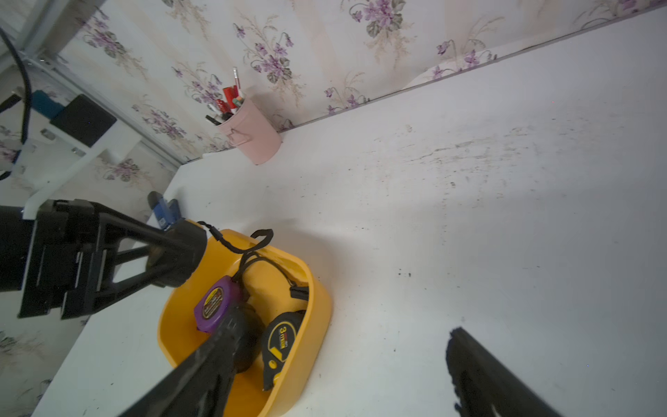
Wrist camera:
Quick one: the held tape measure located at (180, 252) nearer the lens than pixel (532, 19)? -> yep
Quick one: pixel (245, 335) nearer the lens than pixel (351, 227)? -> yep
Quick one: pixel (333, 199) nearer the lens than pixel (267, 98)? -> yep
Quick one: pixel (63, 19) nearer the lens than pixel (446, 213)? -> nope
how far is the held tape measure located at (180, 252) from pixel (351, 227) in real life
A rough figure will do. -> A straight line from pixel (351, 227) to the held tape measure located at (180, 252) would be 209 mm long.
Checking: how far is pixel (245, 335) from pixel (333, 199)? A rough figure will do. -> The 3D distance between pixel (245, 335) and pixel (333, 199) comes to 214 mm.
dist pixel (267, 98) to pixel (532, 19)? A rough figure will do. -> Pixel (532, 19) lies at a distance from pixel (267, 98) of about 508 mm.
